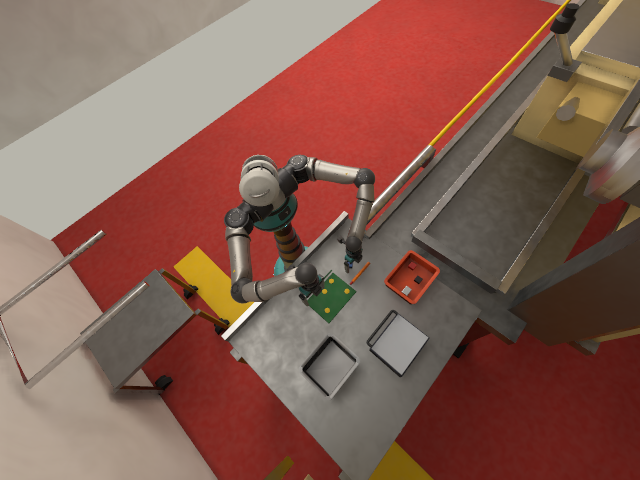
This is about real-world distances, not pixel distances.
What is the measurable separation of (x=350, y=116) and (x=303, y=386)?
2.815 m

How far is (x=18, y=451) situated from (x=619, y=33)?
9.946ft

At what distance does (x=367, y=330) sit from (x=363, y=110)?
2667 millimetres

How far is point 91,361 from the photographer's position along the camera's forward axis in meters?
1.734

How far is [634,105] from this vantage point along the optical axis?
1.173m

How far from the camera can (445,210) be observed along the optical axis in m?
1.555

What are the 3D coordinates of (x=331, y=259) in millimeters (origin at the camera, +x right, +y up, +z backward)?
(58, -99, -1473)

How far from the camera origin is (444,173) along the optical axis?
167.0 centimetres

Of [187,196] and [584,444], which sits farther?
[187,196]

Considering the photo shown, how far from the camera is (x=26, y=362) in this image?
4.407 ft

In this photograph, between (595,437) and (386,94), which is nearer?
(595,437)

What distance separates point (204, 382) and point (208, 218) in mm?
1401

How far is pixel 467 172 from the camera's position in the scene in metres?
1.584

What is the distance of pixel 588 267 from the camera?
0.850 meters

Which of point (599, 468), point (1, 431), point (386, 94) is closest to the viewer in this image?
point (1, 431)

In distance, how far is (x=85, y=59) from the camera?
3587 mm

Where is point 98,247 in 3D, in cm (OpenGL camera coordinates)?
(-205.1, -6.9, -268.0)

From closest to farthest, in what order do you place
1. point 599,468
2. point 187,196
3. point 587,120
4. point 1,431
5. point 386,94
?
point 1,431 → point 587,120 → point 599,468 → point 187,196 → point 386,94

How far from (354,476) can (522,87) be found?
241.9cm

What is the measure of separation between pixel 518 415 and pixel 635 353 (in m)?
0.902

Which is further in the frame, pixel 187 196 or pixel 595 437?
pixel 187 196

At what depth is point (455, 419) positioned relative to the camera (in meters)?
1.812

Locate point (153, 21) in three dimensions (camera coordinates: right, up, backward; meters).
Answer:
(-2.230, 2.927, -3.878)
